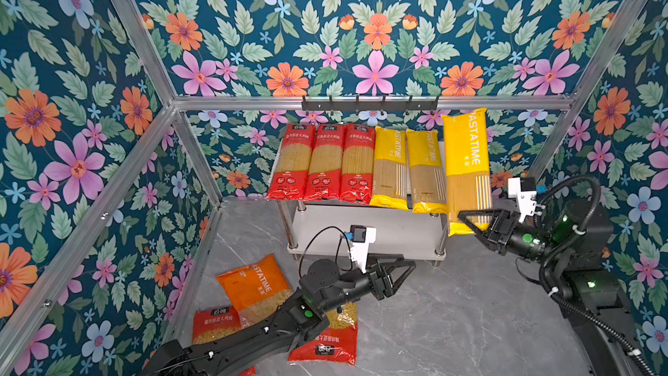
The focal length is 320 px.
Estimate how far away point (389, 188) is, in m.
0.74
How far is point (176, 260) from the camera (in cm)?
102.4
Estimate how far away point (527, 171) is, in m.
1.17
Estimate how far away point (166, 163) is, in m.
0.97
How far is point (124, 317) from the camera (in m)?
0.81
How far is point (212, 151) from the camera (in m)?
1.11
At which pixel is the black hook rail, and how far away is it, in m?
(331, 106), 0.938 m
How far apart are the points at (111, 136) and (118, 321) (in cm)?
44.5
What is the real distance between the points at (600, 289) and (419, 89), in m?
0.70
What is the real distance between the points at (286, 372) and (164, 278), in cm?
47.4
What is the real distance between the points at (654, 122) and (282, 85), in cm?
92.5
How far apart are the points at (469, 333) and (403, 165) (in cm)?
51.1
